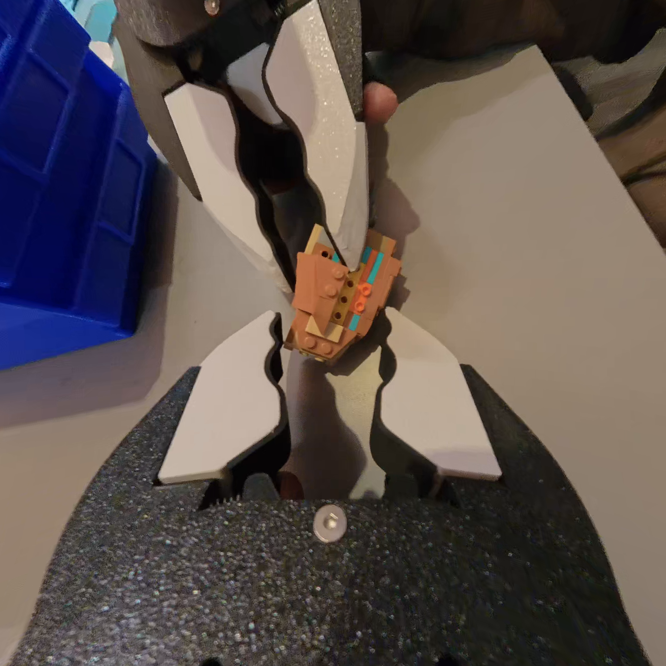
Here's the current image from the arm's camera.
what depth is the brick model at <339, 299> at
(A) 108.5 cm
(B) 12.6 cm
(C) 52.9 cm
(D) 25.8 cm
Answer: B
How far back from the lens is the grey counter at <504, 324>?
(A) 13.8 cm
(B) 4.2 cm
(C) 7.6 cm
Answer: A
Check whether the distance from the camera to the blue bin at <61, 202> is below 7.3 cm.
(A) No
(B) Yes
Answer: A
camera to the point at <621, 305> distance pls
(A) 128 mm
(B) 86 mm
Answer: A
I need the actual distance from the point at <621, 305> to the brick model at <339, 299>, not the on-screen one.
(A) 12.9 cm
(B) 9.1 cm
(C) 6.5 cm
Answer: A
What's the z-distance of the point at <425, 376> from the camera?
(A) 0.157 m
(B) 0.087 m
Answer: B
